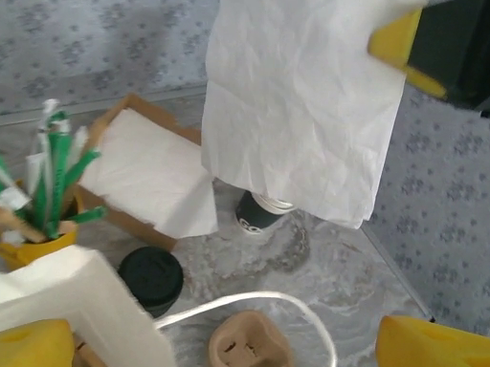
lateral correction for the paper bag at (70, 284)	Left
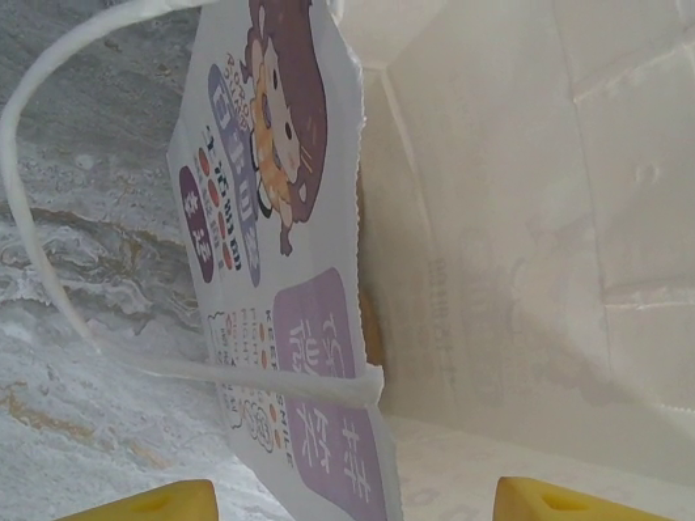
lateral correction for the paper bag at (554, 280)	Right
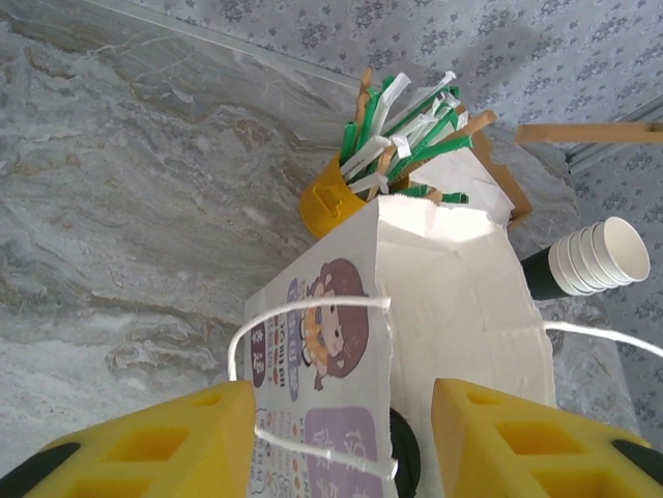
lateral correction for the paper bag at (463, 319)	Right
